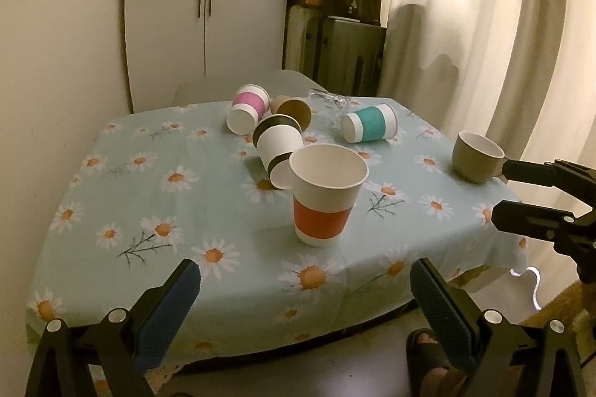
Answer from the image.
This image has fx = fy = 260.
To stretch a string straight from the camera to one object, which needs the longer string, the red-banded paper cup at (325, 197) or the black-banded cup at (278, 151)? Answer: the black-banded cup
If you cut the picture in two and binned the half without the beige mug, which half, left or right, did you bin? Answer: left
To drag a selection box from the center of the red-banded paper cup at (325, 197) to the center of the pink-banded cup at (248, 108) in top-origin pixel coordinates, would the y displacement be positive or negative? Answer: negative
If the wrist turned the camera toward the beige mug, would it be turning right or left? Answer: right
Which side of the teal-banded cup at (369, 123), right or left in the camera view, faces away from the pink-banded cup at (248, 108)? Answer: right
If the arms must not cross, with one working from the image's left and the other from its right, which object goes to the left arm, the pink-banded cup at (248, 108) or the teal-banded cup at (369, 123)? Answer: the pink-banded cup
